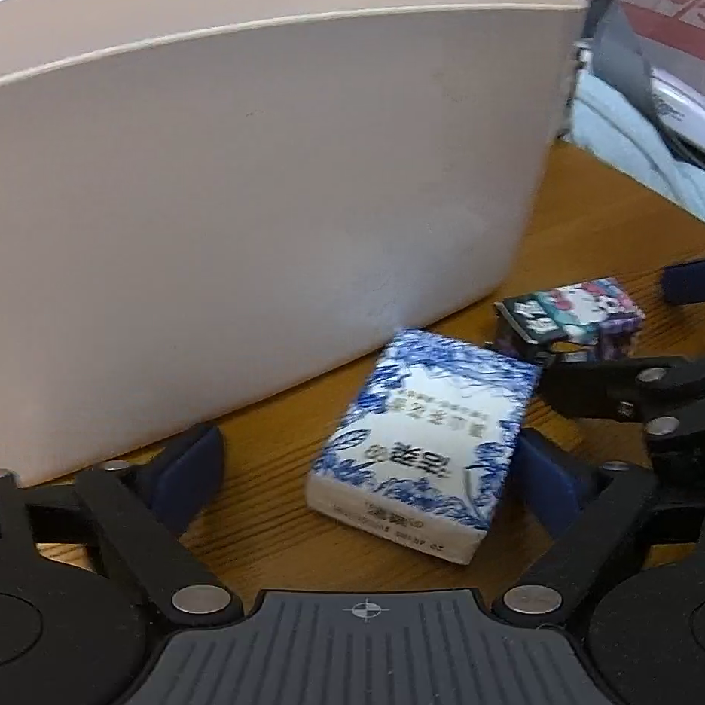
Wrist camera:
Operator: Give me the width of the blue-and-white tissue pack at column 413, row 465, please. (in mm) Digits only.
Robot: 45
